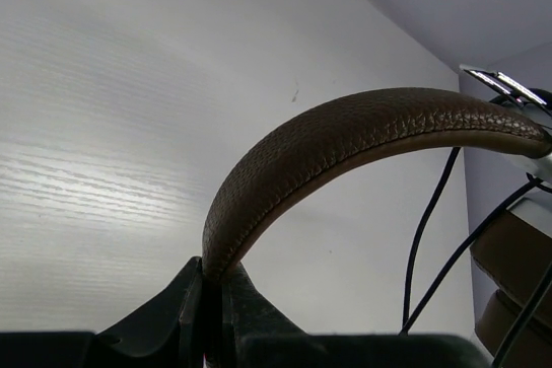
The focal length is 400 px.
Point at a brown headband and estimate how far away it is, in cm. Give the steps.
Location: (354, 130)
Edge pixels: (207, 218), (496, 105)
Span in pixels = √((496 − 207)² + (218 − 105)²) = 310 px
Physical span ≈ 8.4 cm
Distance from the camera = focal length × physical span / span in pixels = 400 × 8.4 / 310 = 10.8 cm
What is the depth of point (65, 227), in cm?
25.8
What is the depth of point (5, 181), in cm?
23.8
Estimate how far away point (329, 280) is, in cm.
42.5
